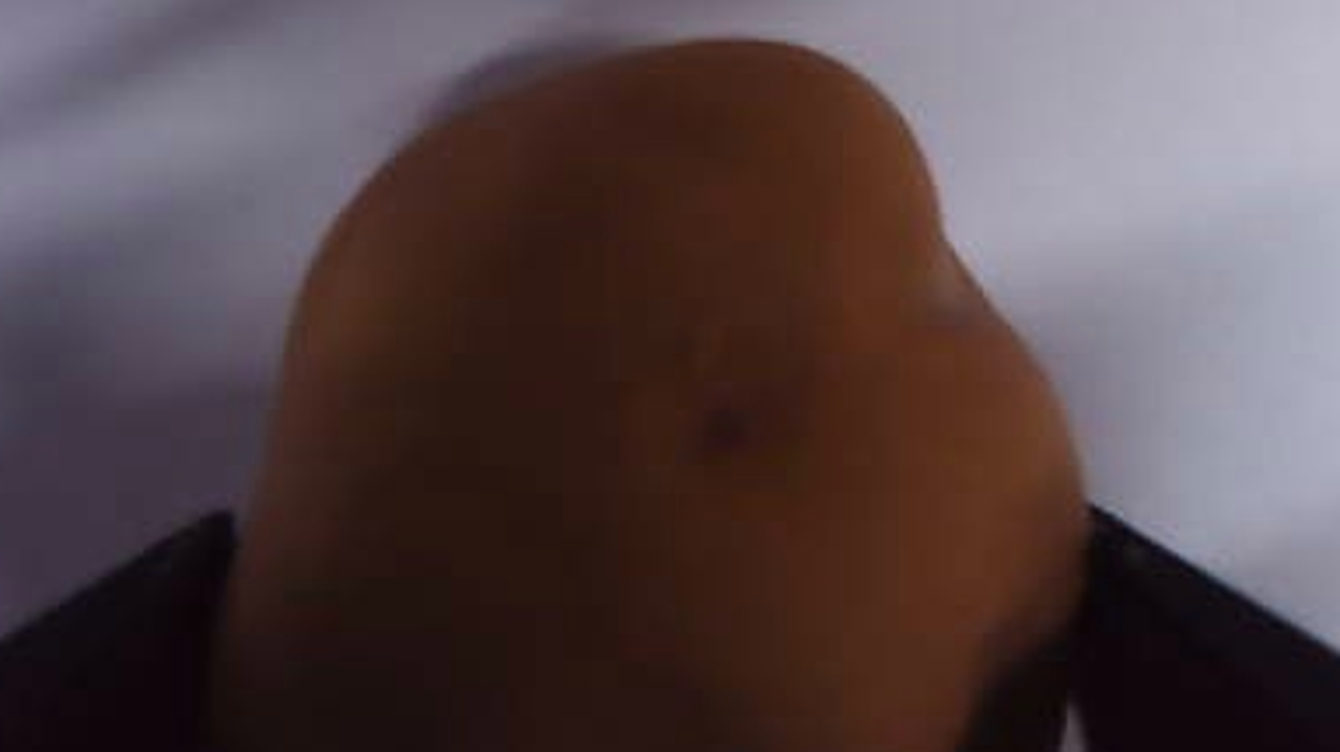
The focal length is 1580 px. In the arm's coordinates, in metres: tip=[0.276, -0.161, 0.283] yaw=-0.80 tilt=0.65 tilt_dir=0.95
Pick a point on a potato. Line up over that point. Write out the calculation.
Potato: at (676, 554)
Going straight down, the gripper lands at: (645, 565)
Offset right in the picture ≈ 0.008 m
Offset up in the picture ≈ -0.002 m
Picture right, in the arm's axes = (cos(yaw), sin(yaw)) = (cos(-0.80), sin(-0.80)) = (0.697, -0.717)
Picture up, in the arm's axes = (-sin(yaw), cos(yaw)) = (0.717, 0.697)
Move = offset right · picture right + offset up · picture up = 0.008 · (0.697, -0.717) + (-0.002) · (0.717, 0.697) = (0.004, -0.007) m
Target = tip + move = (0.276, -0.161) + (0.004, -0.007) = (0.280, -0.168) m
Length of the move = √(0.004² + (-0.007)²) = 0.008 m
Lined up before the move (within 0.02 m)? 0.008 < 0.02, so yes
